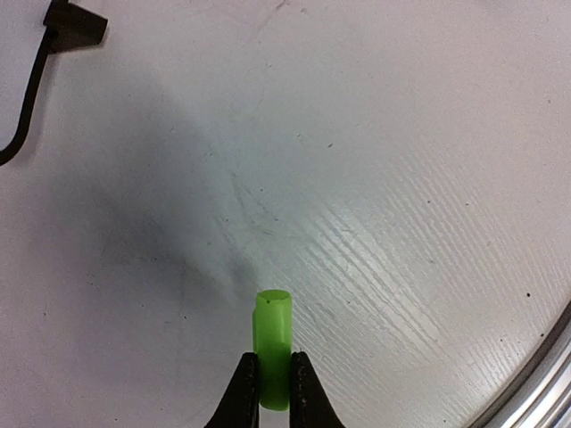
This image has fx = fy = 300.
Q1. Work out how far the spot at (415, 115) is from the camera's viewpoint. [centimetres]
A1. Around 12.5 centimeters

Q2. I'd like the distance from the camera to the spot at (459, 98). [centimetres]
A2. Around 12.7 centimeters

Q3. What distance separates the spot at (210, 74) from the spot at (347, 247)? [centimetres]
A3. Around 9.4 centimeters

Q4. What's the distance to the spot at (174, 300) from the camera position? [centimetres]
A4. Around 11.9 centimeters

Q5. What's the camera's distance to the spot at (289, 182)? [centimetres]
A5. Around 12.2 centimeters

Q6. how far apart the spot at (289, 182) and the spot at (344, 333)
[centimetres]
A6. Around 6.9 centimeters

